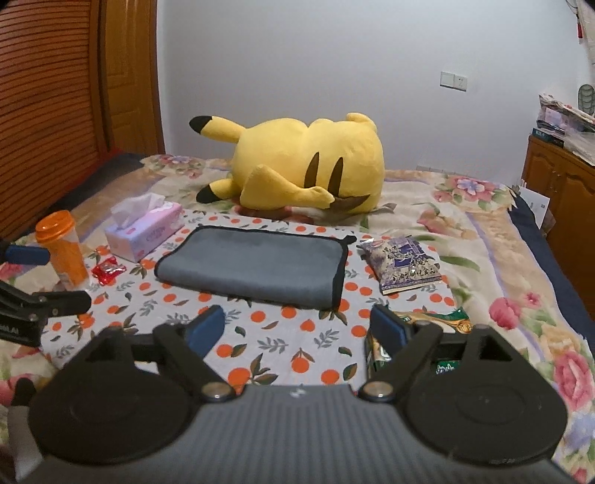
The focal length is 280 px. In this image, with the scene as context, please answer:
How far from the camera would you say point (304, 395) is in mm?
55

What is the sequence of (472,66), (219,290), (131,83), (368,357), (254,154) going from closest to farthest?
1. (368,357)
2. (219,290)
3. (254,154)
4. (472,66)
5. (131,83)

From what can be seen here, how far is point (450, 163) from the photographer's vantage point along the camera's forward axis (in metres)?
1.45

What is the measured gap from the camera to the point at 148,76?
144.1cm

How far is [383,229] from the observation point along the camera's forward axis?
1.989ft

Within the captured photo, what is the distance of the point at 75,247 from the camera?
0.35 metres

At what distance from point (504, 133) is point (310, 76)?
1237 millimetres

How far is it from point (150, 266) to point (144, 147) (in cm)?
160.0

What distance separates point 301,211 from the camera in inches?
26.00

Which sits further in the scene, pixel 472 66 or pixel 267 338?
pixel 472 66

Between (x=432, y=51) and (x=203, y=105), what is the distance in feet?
4.90

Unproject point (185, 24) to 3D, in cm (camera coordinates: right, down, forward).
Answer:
(-77.6, -150.5, 131.2)

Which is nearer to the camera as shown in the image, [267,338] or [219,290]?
[267,338]

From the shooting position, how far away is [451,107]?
127.0 cm

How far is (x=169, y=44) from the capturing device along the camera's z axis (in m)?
1.41

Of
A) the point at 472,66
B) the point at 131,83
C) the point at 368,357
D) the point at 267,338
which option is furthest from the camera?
the point at 131,83

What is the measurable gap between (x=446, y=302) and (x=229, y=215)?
48.3 centimetres

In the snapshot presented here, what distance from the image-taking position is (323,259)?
17.88 inches

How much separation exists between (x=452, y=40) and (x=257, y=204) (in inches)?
59.26

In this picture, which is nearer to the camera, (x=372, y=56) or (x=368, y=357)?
(x=368, y=357)

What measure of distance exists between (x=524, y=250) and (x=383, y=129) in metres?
1.17

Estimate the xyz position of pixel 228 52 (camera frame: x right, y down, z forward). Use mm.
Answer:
(-449, -1220, 1399)

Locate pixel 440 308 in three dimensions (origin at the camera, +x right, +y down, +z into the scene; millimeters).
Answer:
(213, 96, 366)
